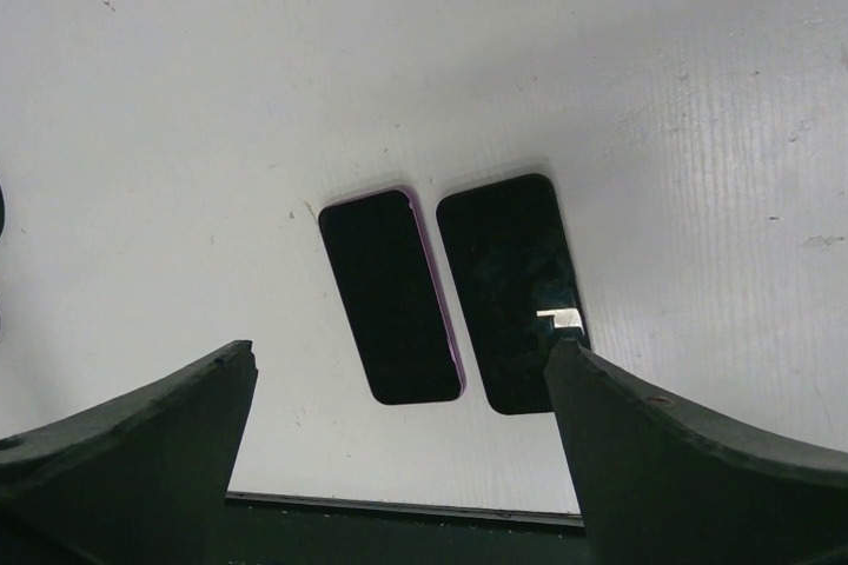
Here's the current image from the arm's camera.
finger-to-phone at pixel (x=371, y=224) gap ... 191 millimetres
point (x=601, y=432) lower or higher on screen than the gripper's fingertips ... lower
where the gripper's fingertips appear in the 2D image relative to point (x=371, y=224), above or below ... below
